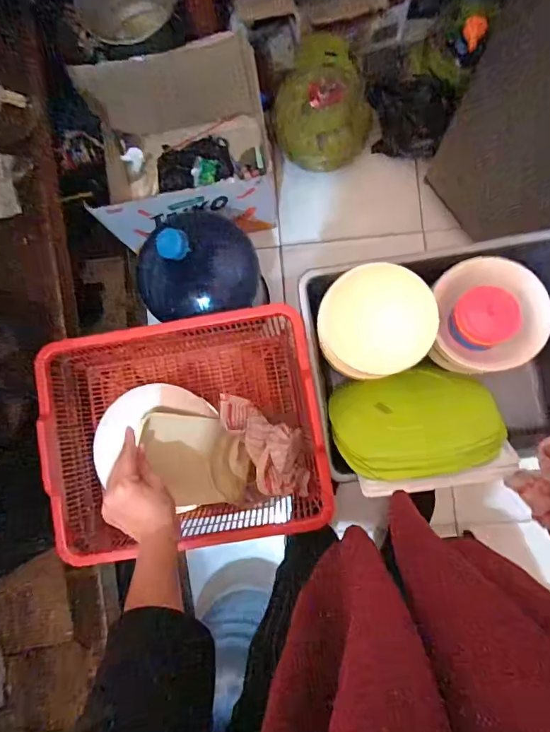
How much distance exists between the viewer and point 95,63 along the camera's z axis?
118.9 cm

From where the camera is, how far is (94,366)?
29.12 inches

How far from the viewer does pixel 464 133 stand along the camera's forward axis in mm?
1127

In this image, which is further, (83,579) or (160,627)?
(83,579)

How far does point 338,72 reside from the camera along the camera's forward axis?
1.086m

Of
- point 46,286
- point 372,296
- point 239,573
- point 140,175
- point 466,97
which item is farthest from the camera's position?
point 140,175

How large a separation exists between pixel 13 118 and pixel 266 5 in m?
0.740

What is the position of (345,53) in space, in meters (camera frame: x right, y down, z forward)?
(0.166, -0.737, 1.077)

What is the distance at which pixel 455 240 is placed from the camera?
4.155 ft

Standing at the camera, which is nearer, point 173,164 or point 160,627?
point 160,627

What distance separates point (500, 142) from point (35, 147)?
103.1 cm

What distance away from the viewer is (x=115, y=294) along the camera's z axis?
49.95 inches

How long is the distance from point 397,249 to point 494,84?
43.4 cm

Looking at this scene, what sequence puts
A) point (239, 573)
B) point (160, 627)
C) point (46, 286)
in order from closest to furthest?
point (160, 627), point (46, 286), point (239, 573)

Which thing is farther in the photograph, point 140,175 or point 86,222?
point 140,175

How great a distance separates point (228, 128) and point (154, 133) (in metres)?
0.220

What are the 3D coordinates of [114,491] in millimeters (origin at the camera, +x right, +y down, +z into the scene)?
(-177, 139, 504)

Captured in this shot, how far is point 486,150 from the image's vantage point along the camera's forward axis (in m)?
1.119

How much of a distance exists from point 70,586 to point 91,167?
3.519 feet

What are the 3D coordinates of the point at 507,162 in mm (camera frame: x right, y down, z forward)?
(558, -490, 1098)

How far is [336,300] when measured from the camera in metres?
0.613

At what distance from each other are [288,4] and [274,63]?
138 mm

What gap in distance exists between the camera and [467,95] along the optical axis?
1078mm
